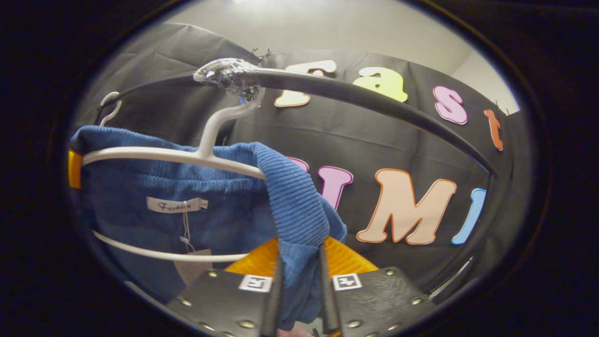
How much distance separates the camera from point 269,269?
0.08 m

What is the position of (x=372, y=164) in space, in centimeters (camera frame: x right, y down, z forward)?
(23.8, -1.5, 46.1)

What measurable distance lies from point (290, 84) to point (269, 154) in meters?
0.07

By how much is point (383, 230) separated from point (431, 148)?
1.236 feet

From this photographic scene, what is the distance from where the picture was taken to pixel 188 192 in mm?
114

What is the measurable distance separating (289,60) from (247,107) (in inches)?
33.92

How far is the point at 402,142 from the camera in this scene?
43.1 centimetres

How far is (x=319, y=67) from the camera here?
0.58 m

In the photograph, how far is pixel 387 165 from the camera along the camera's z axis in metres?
0.44

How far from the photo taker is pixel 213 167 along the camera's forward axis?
0.10m

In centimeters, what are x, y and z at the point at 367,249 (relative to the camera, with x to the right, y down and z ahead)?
(24.7, 33.4, 43.8)

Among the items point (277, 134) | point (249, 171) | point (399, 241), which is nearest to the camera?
point (249, 171)

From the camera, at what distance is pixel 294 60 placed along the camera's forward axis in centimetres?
65.5

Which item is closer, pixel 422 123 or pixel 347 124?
pixel 422 123

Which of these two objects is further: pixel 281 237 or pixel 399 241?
pixel 399 241

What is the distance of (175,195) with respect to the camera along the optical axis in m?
0.10

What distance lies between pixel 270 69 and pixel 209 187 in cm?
12.5

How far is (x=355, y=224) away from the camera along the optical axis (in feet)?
1.52

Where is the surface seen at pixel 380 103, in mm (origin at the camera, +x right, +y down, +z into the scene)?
(61, -57, 95)

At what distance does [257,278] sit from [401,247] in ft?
1.92

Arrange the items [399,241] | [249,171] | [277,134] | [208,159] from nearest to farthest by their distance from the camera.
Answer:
1. [208,159]
2. [249,171]
3. [399,241]
4. [277,134]

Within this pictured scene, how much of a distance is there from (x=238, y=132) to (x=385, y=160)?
2.117 feet

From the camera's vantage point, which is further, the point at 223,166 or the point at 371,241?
the point at 371,241
